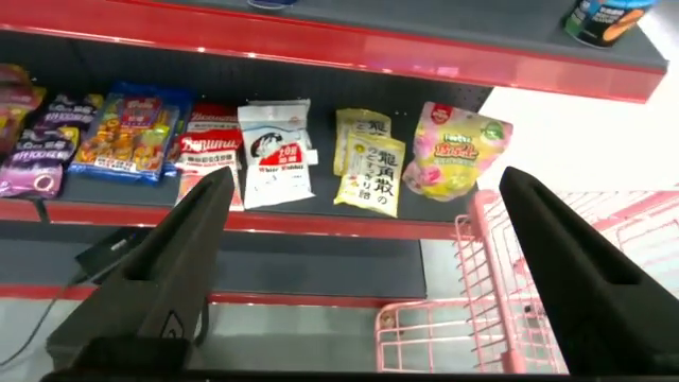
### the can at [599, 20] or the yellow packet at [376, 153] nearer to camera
can

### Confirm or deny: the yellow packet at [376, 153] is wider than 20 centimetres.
nope

